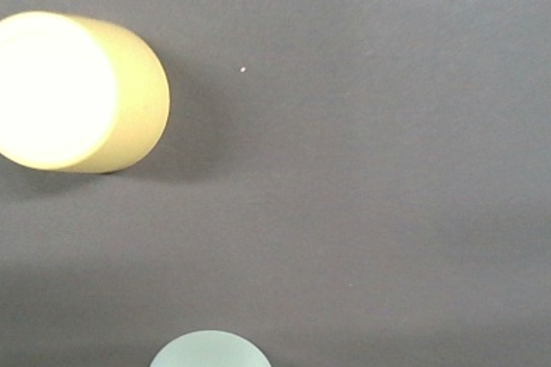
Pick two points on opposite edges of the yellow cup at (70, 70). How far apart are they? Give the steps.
Real span ≈ 5.8 cm
Edge pixels: (55, 171), (79, 15)
Apparent span = √((79 − 55)² + (171 − 15)²) = 158 px
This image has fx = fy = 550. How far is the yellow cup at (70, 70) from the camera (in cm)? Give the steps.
Depth = focal length × real span / apparent span = 550 × 5.8 / 158 = 20.2 cm
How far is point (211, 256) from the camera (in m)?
0.30
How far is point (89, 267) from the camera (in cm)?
29.9
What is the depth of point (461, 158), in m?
0.29
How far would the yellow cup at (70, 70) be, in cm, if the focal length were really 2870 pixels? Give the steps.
Depth = focal length × real span / apparent span = 2870 × 5.8 / 158 = 105.4 cm
